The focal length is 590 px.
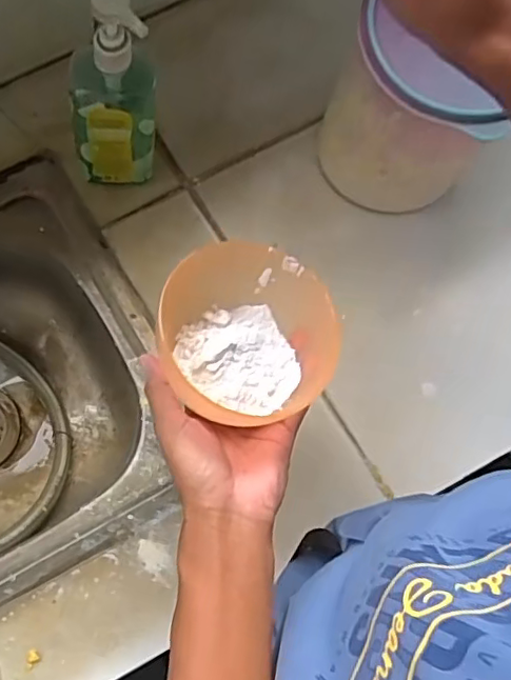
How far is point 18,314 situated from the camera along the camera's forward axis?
68.8cm

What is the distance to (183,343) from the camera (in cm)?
43.0

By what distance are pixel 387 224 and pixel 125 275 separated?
0.283 metres

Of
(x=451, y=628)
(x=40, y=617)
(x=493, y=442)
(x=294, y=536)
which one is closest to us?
(x=451, y=628)

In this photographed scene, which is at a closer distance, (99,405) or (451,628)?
(451,628)

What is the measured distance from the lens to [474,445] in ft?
2.033

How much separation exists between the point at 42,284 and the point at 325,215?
0.316 m

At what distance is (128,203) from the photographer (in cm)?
64.3

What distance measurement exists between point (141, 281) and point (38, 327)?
17.0cm

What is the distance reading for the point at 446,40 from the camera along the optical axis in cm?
37.9

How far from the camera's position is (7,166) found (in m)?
0.653

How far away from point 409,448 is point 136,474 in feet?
0.873

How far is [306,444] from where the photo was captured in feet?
1.944

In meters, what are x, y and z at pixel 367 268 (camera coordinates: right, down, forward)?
(0.104, -0.065, 0.676)

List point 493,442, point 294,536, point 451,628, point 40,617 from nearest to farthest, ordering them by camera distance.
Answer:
point 451,628, point 40,617, point 294,536, point 493,442

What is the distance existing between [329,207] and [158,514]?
14.68 inches

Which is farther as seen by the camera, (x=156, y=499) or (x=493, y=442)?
(x=493, y=442)

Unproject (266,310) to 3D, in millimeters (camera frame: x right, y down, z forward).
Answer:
(2, -17, 449)

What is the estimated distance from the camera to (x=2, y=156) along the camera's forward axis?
0.651 metres

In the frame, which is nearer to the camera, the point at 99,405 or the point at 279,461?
the point at 279,461

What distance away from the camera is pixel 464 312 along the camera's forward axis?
0.673 meters

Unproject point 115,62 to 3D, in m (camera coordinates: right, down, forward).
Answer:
(-0.124, -0.226, 0.520)

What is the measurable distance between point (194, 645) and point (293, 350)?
8.40 inches
